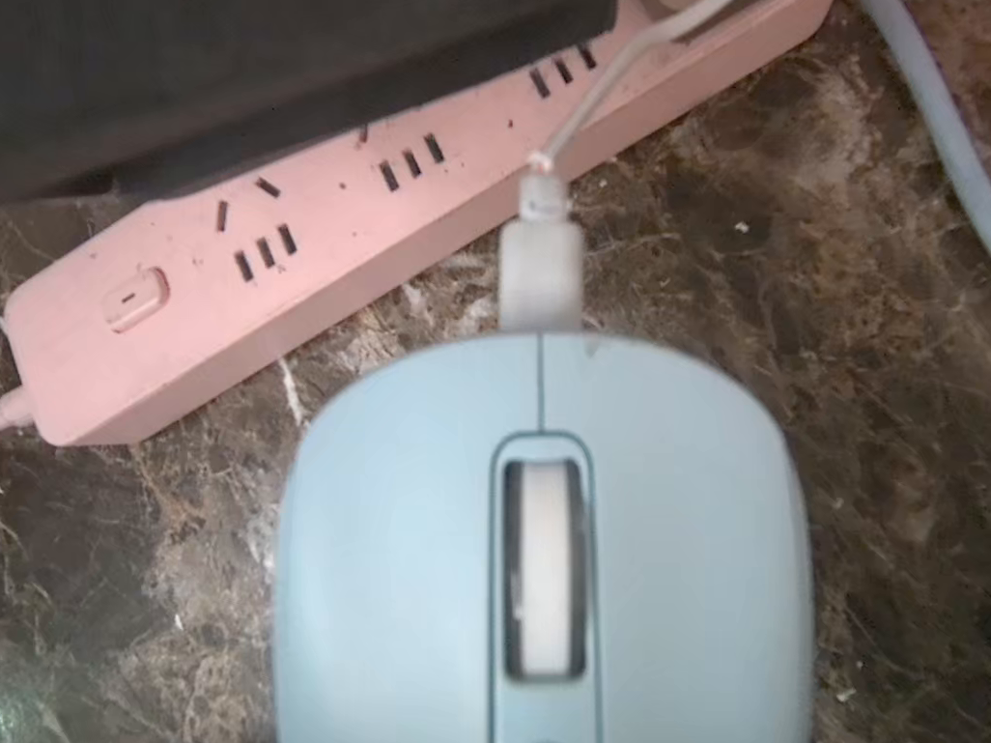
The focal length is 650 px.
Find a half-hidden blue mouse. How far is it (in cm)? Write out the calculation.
Position in the image: (547, 597)
Edge pixels: (274, 643), (811, 643)
Apparent size = 811 − 274 = 537 px
Actual size ≈ 5.7 cm
Depth = focal length × actual size / apparent size = 650 × 5.7 / 537 = 6.9 cm
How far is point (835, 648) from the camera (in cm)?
15.7
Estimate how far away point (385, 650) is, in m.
0.07
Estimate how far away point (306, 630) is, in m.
0.07
